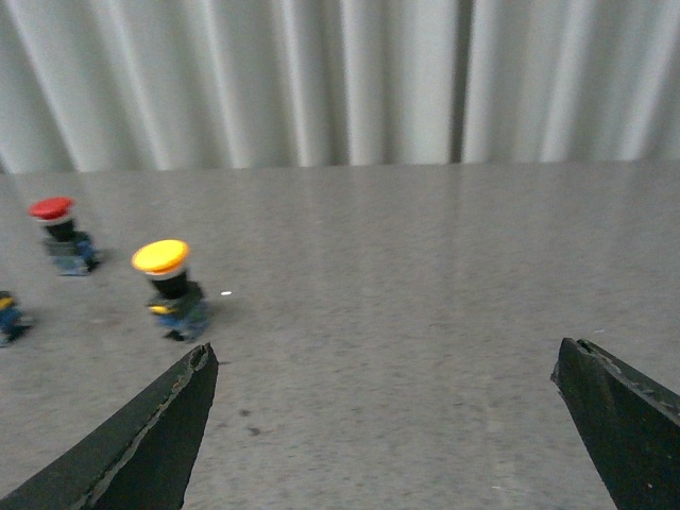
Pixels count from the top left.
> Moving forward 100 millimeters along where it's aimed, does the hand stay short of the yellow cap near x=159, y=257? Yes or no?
Yes
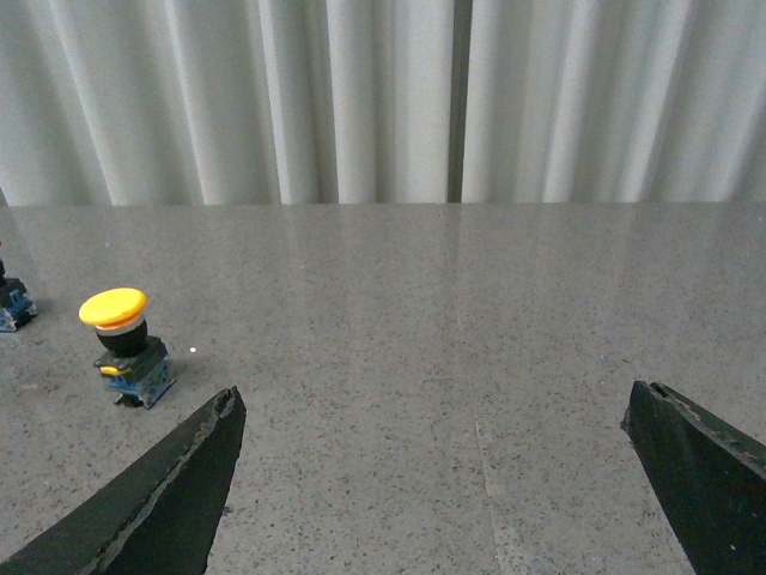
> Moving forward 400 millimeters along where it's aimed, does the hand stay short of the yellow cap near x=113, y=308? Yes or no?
No
